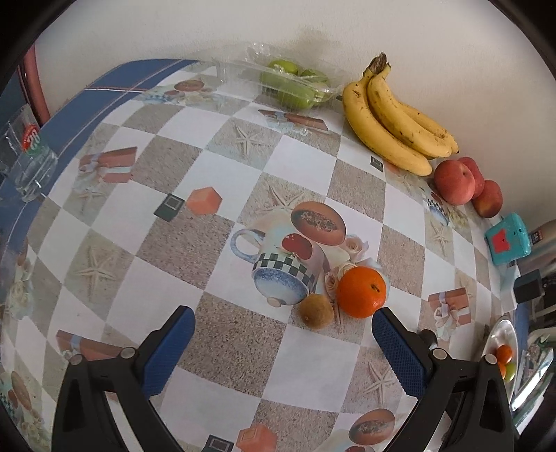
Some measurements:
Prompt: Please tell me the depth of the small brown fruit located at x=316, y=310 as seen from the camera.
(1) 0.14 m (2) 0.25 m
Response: (1) 0.14 m

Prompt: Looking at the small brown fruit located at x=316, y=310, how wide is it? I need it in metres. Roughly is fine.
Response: 0.02 m

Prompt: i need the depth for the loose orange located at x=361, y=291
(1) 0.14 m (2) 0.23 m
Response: (1) 0.14 m

